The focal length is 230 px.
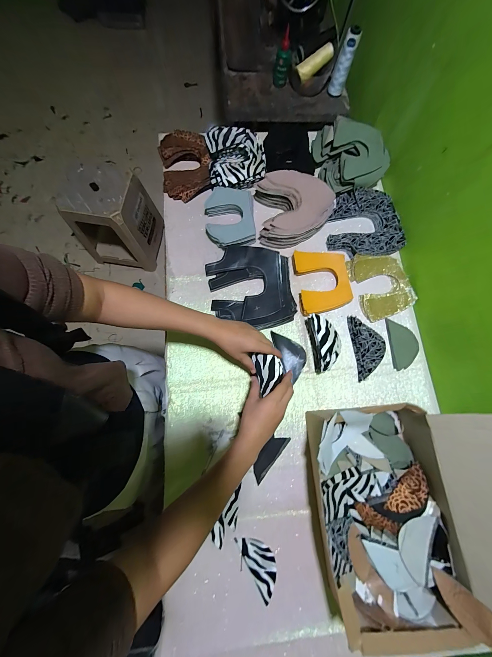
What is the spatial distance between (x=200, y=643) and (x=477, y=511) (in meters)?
0.508

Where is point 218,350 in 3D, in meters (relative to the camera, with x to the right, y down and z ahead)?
(-0.063, 0.050, 0.527)

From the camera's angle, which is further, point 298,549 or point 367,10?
point 367,10

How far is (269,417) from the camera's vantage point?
0.380m

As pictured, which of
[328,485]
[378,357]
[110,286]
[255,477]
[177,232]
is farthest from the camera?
[177,232]

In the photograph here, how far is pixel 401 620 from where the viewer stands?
36.7 centimetres

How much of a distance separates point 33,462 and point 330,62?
105.6cm

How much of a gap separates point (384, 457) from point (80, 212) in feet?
4.158

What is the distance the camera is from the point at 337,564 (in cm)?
38.6

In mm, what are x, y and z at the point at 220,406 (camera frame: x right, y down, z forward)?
(-55, 171, 505)

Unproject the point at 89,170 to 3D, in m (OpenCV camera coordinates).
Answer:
(-0.671, -0.677, 0.990)

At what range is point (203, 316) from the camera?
41.4 cm

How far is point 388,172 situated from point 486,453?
0.669 m

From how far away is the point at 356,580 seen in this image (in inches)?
16.09

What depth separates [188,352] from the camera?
52.4 cm

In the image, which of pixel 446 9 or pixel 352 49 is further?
pixel 352 49

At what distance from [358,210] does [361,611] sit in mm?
815

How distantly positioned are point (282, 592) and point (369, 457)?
0.292 meters

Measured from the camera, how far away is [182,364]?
1.698 feet

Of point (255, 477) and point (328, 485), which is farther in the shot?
point (255, 477)

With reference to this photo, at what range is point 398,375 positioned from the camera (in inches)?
20.91

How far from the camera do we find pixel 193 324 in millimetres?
401

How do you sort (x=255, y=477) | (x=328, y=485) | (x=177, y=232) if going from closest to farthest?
(x=328, y=485)
(x=255, y=477)
(x=177, y=232)
